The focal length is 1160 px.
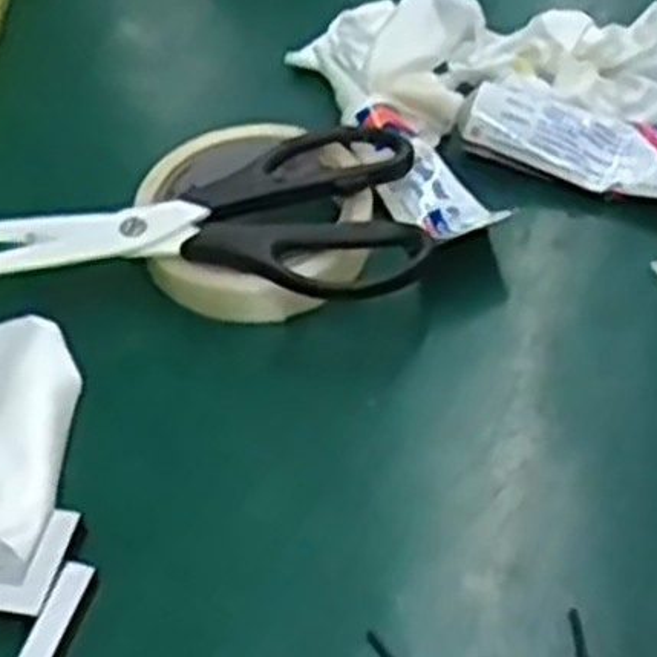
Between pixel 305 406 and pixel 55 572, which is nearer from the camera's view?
pixel 55 572

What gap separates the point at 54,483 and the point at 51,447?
0.052 feet

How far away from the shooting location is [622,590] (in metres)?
0.39

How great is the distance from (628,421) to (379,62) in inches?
8.46

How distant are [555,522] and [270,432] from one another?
0.11 m

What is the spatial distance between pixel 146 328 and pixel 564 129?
202 millimetres

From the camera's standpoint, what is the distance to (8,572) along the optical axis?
39.6cm

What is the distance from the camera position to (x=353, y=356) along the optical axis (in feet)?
1.56

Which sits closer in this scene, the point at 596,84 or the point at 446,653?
the point at 446,653

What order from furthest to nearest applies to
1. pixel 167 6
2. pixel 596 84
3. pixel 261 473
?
pixel 167 6, pixel 596 84, pixel 261 473

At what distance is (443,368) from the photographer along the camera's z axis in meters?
0.47

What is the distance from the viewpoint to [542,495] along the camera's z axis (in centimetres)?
41.6

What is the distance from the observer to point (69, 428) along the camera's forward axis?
1.441 feet

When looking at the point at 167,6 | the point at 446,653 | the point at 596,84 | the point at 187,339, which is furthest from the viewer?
the point at 167,6

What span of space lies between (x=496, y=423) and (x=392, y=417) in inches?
1.59

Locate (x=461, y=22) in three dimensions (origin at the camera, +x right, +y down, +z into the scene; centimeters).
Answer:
(6.4, -14.5, 56.9)

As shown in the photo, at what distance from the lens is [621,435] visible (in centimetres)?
43.2

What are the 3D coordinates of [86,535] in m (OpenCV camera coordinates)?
(-0.084, 0.072, 0.409)

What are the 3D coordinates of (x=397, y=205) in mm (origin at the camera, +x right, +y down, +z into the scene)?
(30, -52, 510)

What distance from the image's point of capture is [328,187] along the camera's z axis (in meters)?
0.49

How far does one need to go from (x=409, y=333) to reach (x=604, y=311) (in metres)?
0.08

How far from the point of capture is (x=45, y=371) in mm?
457
